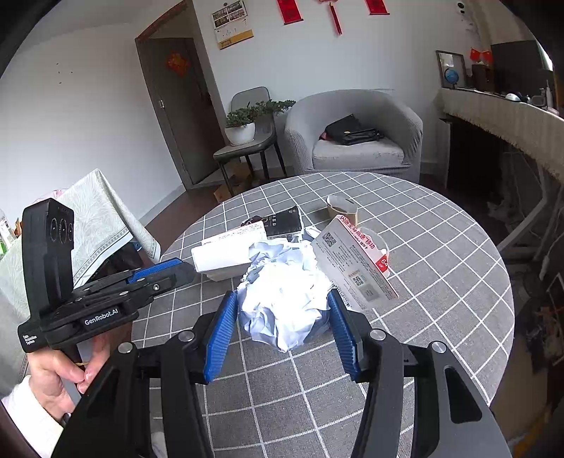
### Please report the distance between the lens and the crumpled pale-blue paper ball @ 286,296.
105mm

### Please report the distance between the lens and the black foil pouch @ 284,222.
243mm

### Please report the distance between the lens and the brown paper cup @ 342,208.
277mm

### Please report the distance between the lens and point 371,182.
359mm

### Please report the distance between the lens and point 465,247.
188mm

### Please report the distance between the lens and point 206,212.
1722mm

